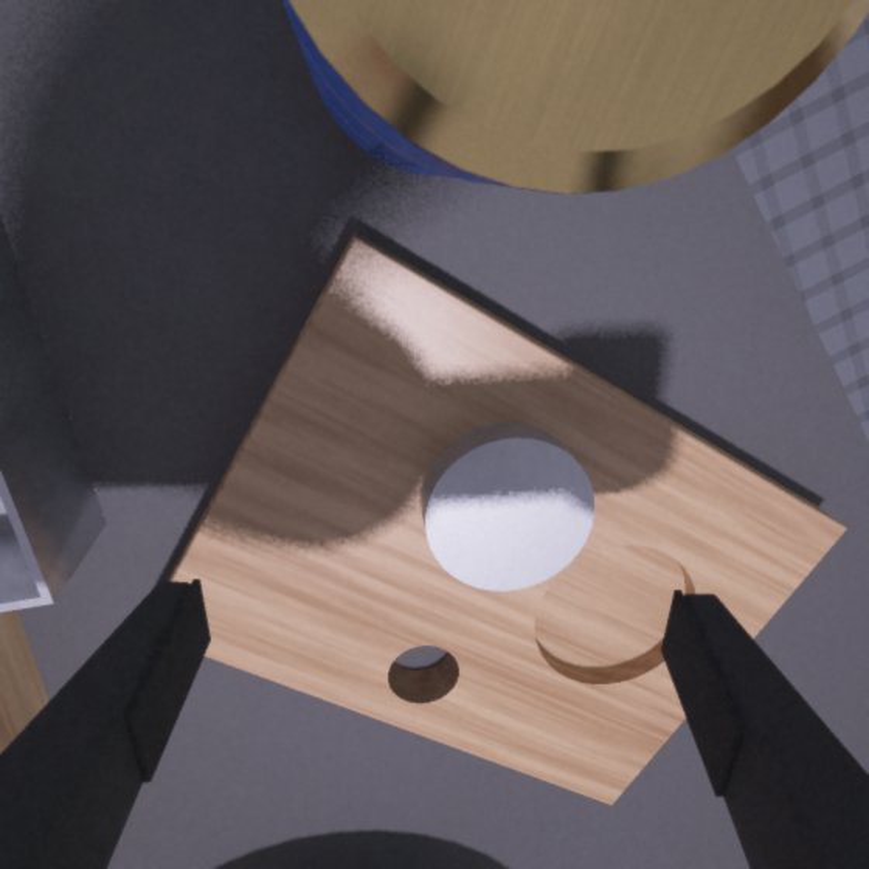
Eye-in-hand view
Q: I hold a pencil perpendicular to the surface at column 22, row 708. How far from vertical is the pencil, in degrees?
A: 90
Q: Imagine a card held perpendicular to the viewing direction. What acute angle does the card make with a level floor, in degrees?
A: 23
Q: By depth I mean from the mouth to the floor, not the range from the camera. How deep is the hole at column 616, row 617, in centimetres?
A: 0.8
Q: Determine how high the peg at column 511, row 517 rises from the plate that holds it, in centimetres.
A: 1.1
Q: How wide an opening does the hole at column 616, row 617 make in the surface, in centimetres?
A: 5.5
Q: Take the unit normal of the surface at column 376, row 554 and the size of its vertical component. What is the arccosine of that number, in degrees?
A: 0
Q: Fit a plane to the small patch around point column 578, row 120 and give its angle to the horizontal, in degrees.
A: 0
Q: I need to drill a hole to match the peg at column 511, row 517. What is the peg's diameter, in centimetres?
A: 4.8
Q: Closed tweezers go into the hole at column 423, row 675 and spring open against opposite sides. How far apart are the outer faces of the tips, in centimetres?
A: 2.3
